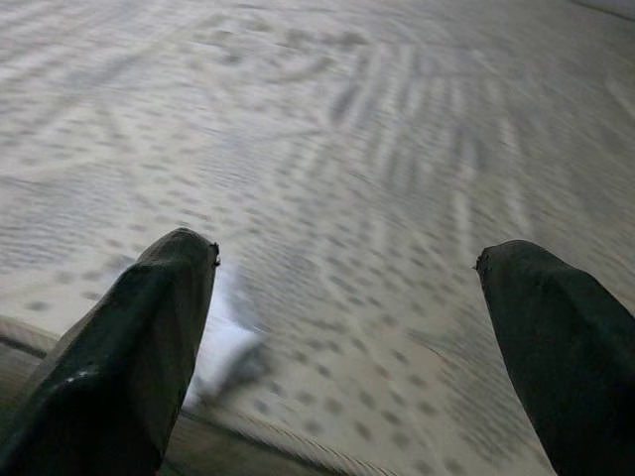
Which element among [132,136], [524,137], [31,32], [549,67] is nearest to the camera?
[132,136]

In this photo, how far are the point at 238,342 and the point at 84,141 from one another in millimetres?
210

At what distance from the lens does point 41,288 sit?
0.230 m

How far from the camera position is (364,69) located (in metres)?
0.519

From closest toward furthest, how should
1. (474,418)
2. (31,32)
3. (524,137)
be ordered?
(474,418) → (31,32) → (524,137)

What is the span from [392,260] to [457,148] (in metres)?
0.203

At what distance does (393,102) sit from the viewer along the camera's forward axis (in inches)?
18.82

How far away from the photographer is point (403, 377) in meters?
0.247

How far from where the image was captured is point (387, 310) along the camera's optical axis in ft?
0.906

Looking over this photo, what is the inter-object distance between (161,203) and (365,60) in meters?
0.369

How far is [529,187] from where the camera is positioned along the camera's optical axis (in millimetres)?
428

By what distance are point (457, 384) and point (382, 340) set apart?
0.174ft

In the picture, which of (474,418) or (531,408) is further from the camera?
(474,418)

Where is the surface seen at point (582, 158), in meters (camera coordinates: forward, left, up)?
(0.508, -0.332, 0.097)

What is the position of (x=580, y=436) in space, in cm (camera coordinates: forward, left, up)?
(6.6, -4.3, -3.3)

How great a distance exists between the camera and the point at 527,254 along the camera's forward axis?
88 millimetres

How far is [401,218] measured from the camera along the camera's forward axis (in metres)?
0.343

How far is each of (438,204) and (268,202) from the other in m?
0.157

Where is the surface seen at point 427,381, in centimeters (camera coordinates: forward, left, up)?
(24.9, -6.6, -9.0)

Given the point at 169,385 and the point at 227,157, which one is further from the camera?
the point at 227,157

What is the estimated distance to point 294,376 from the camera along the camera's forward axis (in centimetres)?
23.1

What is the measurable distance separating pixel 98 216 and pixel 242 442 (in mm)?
175

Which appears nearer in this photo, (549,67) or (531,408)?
(531,408)
